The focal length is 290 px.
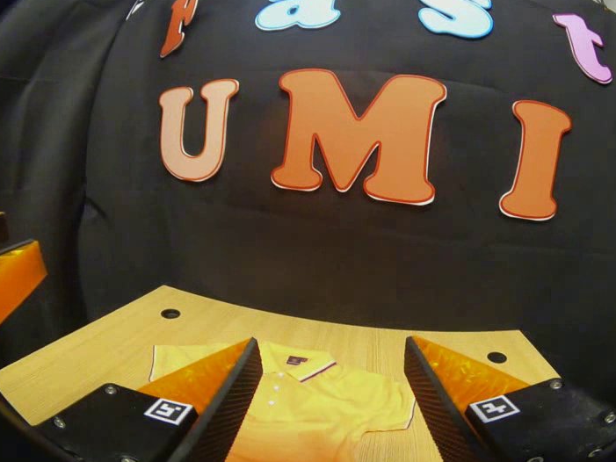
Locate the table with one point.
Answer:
(89, 357)

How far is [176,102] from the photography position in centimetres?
64.8

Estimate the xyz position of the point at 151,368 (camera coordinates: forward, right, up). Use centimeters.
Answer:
(42.3, -30.8, -30.4)

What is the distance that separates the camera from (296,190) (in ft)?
2.03

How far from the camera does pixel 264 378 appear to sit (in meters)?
0.45

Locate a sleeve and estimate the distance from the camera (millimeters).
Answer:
[387,405], 386 millimeters

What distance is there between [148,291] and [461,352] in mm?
917

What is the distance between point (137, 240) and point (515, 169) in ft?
3.39

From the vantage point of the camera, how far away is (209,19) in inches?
21.67

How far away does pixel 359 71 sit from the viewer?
1.644 feet

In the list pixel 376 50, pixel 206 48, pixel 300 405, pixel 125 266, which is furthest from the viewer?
pixel 125 266

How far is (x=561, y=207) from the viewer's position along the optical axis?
443mm

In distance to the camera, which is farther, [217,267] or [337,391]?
[217,267]

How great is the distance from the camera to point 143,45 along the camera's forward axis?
59.1 cm

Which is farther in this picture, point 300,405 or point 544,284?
point 544,284

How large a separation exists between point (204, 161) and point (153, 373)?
22.51 inches

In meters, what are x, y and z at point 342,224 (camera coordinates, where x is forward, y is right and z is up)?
(0.612, 0.075, 0.016)

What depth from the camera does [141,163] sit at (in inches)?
28.94

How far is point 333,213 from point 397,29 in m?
0.51
